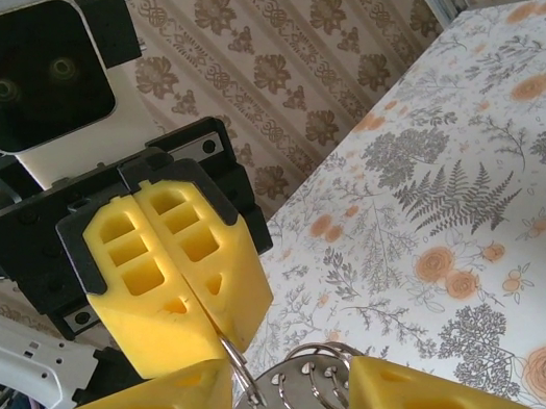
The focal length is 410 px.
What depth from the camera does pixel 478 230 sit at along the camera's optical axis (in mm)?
379

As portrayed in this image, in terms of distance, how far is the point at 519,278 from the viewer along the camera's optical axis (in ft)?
1.043

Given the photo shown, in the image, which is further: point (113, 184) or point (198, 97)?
point (198, 97)

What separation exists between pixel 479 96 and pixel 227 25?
0.408 metres

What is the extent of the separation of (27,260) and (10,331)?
340mm

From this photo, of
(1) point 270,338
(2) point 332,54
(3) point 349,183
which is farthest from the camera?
(2) point 332,54

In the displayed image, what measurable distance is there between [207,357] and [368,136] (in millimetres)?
591

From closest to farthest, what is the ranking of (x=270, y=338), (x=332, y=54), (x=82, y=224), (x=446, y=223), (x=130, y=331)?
(x=130, y=331) → (x=82, y=224) → (x=446, y=223) → (x=270, y=338) → (x=332, y=54)

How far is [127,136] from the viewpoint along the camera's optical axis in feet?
0.554

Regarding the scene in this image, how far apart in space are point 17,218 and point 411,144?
0.501 meters

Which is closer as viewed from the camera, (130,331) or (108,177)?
(130,331)

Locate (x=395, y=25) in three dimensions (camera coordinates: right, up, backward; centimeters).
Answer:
(22.6, 33.0, -75.4)

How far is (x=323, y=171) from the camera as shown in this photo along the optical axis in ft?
2.264

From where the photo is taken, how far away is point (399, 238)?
1.477ft

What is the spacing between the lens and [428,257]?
40.2cm

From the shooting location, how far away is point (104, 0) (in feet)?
0.445

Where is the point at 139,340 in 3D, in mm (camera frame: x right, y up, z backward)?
(-37, -38, -112)

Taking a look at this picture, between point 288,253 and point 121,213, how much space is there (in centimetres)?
47.8

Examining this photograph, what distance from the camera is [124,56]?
14.8 centimetres

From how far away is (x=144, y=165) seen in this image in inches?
6.01

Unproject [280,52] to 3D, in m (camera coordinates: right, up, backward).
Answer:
(0.014, 0.263, -0.715)

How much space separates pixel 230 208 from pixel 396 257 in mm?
341
